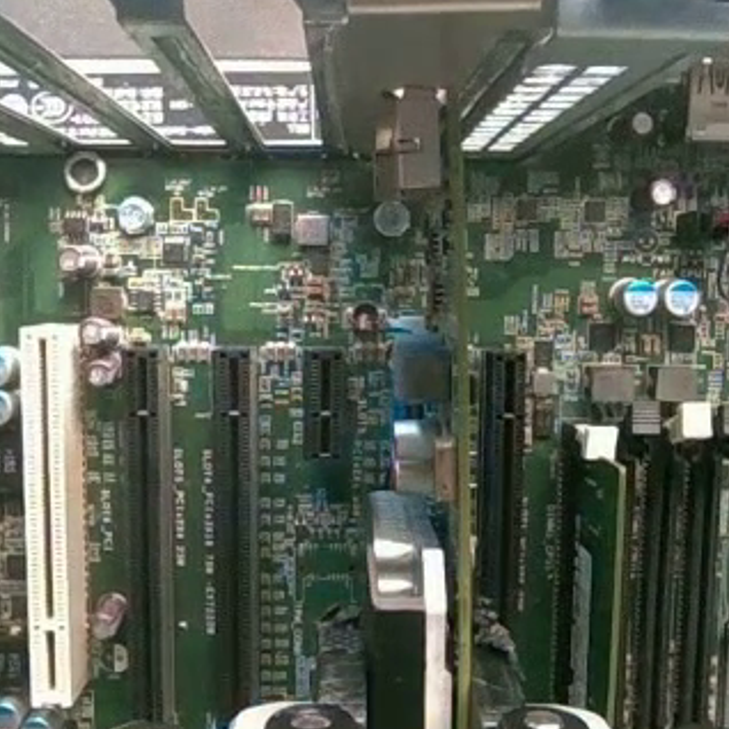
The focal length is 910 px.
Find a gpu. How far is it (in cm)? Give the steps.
Position in the image: (411, 670)
Edge pixels: (367, 695), (451, 693)
Apparent size = √((451 - 367)² + (695 - 693)²) = 84 px
Real size ≈ 1.2 cm
Distance = focal length × real size / apparent size = 910 × 1.2 / 84 = 13.0 cm
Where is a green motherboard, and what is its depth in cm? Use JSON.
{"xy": [207, 269], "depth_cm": 20.8}
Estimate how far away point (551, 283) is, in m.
0.21
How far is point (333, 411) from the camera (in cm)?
20.5
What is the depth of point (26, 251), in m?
0.21
